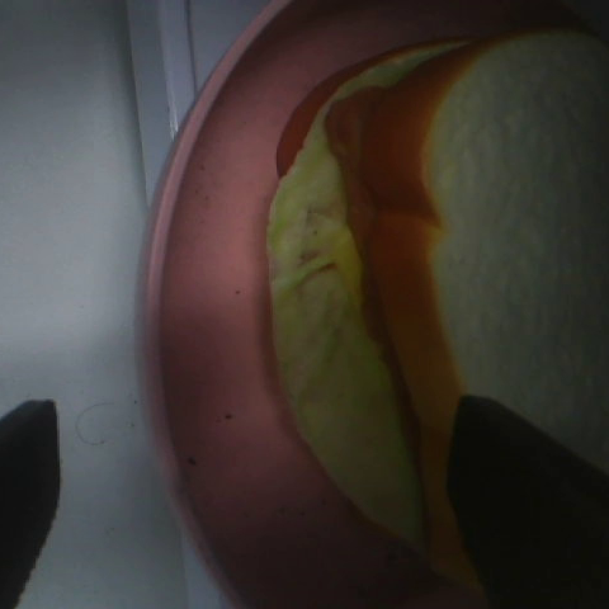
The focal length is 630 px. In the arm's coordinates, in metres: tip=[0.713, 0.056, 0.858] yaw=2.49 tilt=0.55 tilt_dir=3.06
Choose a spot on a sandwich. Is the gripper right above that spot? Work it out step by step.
Sandwich: pixel (510, 229)
Spot straight below the gripper: (168, 388)
Offset right in the image ≈ 0.078 m
Offset up in the image ≈ 0.042 m
Image right, in the arm's axes = (cos(yaw), sin(yaw)) = (cos(2.49), sin(2.49)) = (-0.795, 0.606)
Image up, in the arm's axes = (-sin(yaw), cos(yaw)) = (-0.606, -0.795)
Move = offset right · image right + offset up · image up = 0.078 · (-0.795, 0.606) + 0.042 · (-0.606, -0.795) = (-0.087, 0.014) m
Target = tip + move = (0.713, 0.056) + (-0.087, 0.014) = (0.626, 0.070) m
Distance to move = √((-0.087)² + 0.014²) = 0.088 m
Lined up (within 0.02 m)? 0.088 ≥ 0.02, so no
